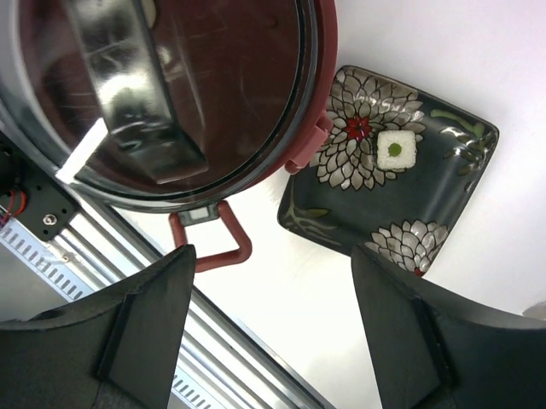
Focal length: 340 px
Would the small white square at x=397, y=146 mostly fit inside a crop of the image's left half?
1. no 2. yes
1.
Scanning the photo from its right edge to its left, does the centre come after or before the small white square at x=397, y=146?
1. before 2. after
2.
